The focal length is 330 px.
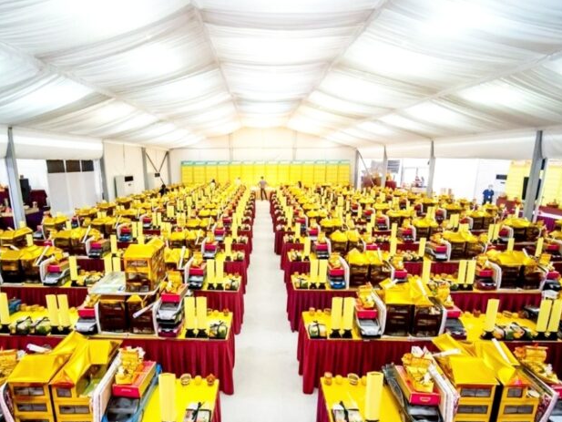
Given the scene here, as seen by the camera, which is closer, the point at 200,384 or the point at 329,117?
the point at 200,384

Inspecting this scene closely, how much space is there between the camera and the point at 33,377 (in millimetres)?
2447

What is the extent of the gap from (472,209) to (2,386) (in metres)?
14.7

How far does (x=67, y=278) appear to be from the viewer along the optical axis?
597 cm

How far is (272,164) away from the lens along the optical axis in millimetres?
25933

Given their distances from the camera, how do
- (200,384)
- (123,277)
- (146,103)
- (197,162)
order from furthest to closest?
(197,162)
(146,103)
(123,277)
(200,384)

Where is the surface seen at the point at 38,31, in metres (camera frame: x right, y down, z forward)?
(-3.36, -2.48, 4.34)

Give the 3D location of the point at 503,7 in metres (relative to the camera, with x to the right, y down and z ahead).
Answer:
(2.73, -2.51, 4.25)

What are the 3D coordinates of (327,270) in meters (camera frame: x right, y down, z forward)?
(0.83, 1.08, 5.98)

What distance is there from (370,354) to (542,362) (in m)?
1.73

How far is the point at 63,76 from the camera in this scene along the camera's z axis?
6496 mm

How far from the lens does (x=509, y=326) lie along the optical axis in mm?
4626

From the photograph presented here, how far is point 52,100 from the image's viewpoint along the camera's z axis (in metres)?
7.79

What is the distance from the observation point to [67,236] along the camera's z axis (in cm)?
740

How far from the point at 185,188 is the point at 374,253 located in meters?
17.3

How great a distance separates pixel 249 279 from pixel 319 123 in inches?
544

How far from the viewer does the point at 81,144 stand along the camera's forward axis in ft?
45.4

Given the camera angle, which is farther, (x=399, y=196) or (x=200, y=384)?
(x=399, y=196)

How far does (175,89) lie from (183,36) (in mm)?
3951

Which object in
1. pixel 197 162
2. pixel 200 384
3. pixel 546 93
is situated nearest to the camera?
pixel 200 384

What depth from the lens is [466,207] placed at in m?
12.8

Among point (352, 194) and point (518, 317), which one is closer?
point (518, 317)

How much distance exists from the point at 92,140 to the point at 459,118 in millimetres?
15318
